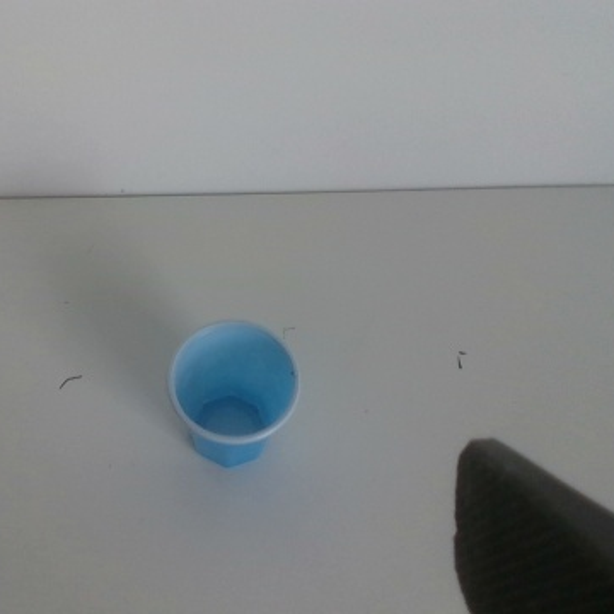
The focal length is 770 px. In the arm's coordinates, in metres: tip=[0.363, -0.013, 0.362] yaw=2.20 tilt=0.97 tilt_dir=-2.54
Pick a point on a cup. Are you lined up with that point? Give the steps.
Cup: pixel (236, 396)
Where the gripper would land if lowered vertically: below the picture
Offset right in the picture ~ 0.020 m
Offset up in the picture ~ 0.181 m
Picture right, in the arm's axes = (cos(yaw), sin(yaw)) = (cos(2.20), sin(2.20)) = (-0.589, 0.808)
Picture up, in the arm's axes = (-sin(yaw), cos(yaw)) = (-0.808, -0.589)
Move = offset right * picture right + offset up * picture up = 0.020 * (-0.589, 0.808) + 0.181 * (-0.808, -0.589) = (-0.158, -0.090) m
New position = tip + move = (0.363, -0.013) + (-0.158, -0.090) = (0.205, -0.103) m
Distance to move = sqrt((-0.158)**2 + (-0.090)**2) = 0.182 m
Lined up (within 0.02 m)? 0.182 >= 0.02, so no
